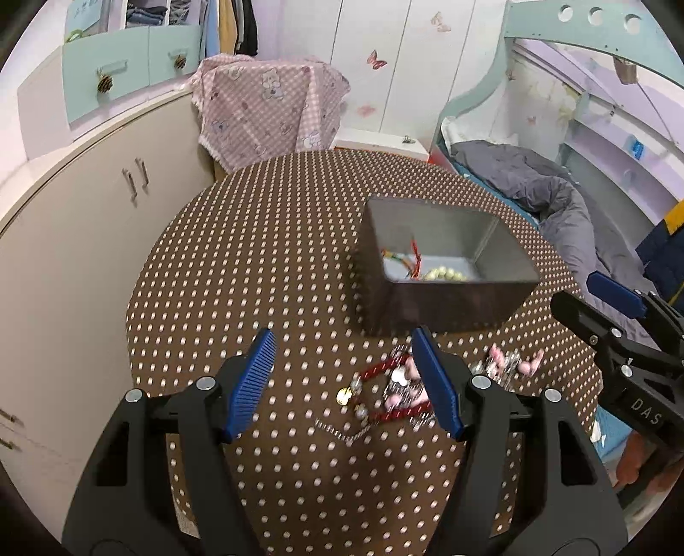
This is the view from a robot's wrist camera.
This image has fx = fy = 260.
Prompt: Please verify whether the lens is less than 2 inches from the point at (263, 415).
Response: No.

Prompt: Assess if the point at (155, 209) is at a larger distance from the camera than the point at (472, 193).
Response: Yes.

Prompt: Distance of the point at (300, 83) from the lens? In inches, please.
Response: 30.9 inches.

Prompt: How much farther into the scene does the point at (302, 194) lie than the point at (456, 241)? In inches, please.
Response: 2.8 inches.

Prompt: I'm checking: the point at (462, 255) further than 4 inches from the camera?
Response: Yes.

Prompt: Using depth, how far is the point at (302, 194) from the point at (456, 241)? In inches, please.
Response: 7.6 inches.

